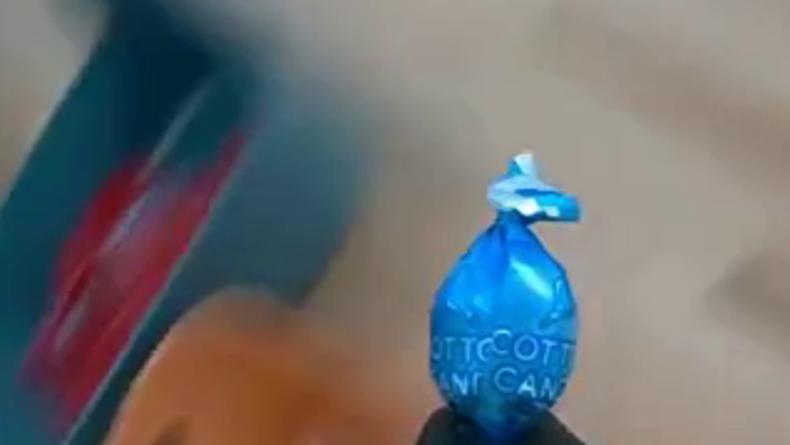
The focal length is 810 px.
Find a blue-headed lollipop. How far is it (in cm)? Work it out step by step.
Pixel: (500, 329)
Endpoints: (436, 299), (575, 302)
Span in pixels = √((575 − 436)² + (302 − 299)²) = 139 px
Physical span ≈ 1.7 cm
Distance from the camera = focal length × physical span / span in pixels = 810 × 1.7 / 139 = 9.9 cm
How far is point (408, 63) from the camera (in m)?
0.322
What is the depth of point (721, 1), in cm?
26.7
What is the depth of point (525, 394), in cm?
9.6
